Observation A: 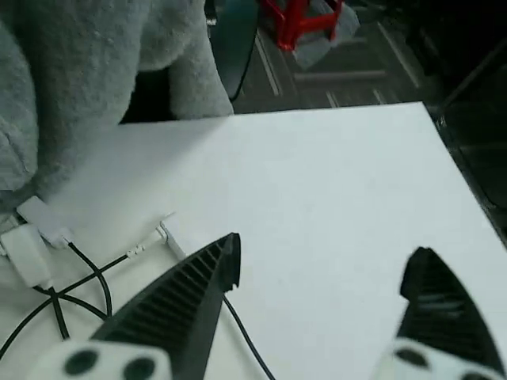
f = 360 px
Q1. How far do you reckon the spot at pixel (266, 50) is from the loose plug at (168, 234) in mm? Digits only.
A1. 1410

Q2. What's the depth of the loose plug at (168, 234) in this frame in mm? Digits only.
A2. 338

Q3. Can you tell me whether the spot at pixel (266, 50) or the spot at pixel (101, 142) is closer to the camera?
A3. spot at pixel (101, 142)

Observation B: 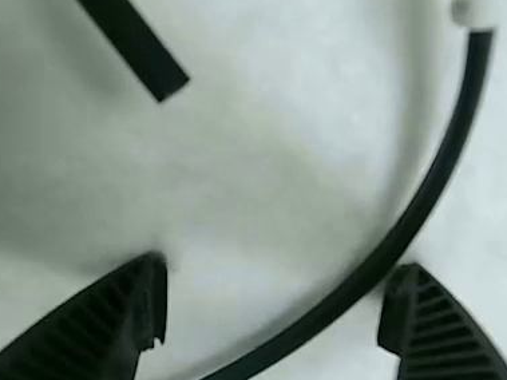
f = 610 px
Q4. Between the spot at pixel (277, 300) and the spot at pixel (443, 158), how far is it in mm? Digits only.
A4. 42

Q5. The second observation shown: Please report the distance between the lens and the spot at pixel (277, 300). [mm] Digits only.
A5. 118

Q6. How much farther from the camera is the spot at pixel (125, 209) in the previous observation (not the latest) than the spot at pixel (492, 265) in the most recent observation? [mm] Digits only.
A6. 256

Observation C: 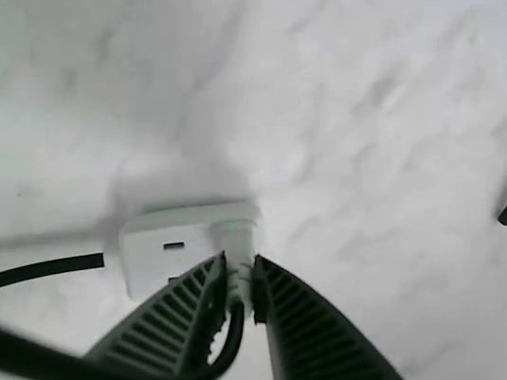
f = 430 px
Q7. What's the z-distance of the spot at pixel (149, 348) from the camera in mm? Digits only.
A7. 90

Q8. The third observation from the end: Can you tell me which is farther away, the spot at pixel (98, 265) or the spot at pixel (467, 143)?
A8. spot at pixel (467, 143)

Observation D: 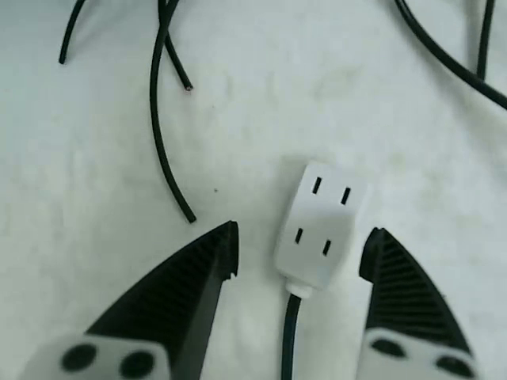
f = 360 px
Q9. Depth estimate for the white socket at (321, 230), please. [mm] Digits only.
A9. 144

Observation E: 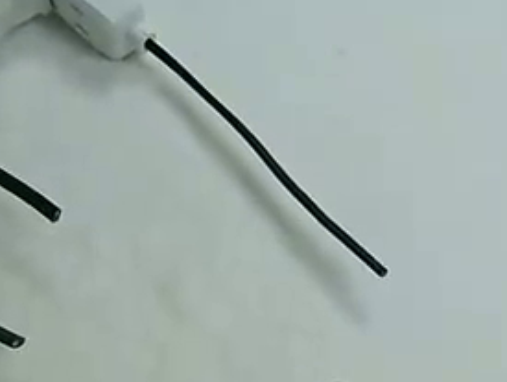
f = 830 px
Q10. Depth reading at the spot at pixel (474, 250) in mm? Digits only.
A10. 312

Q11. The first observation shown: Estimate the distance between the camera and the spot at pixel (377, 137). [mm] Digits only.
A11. 465

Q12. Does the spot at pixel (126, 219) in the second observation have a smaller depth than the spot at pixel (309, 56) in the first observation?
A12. Yes

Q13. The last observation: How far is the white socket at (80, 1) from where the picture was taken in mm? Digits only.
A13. 330

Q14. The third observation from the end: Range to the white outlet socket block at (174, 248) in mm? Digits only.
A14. 159

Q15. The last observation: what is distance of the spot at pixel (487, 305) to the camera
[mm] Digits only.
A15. 302

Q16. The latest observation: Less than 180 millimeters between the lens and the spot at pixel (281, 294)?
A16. No

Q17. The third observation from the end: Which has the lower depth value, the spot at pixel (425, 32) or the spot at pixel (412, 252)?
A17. spot at pixel (425, 32)

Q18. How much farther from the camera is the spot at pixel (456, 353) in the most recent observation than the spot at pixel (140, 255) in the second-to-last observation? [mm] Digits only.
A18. 96

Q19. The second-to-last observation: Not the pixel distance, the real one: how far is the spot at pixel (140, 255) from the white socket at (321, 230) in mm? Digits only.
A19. 106

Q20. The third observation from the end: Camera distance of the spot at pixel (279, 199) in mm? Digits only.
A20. 159

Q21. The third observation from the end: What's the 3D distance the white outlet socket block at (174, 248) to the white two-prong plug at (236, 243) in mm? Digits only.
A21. 33

